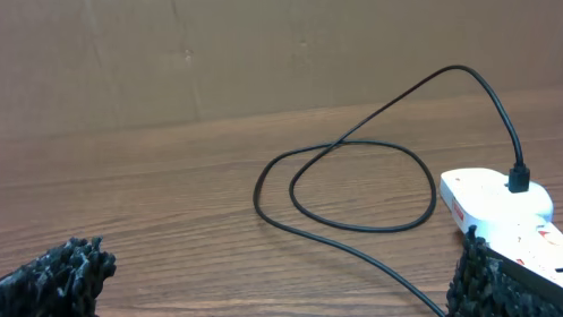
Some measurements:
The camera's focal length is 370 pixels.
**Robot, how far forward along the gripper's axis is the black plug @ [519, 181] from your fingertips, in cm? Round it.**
Approx. 17cm.

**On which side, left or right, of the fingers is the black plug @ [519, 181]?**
Right.

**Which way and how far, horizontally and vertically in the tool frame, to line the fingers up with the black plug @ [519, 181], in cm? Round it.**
Right: 18cm / down: 9cm.

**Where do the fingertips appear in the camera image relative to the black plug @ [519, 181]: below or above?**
Below.

